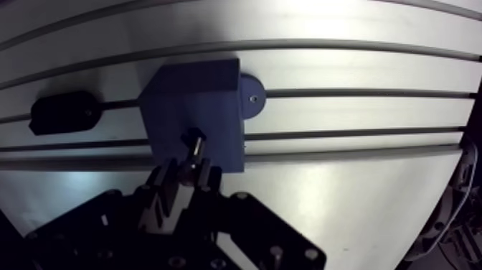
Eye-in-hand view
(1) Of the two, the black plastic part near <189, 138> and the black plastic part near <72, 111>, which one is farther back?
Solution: black plastic part near <72, 111>
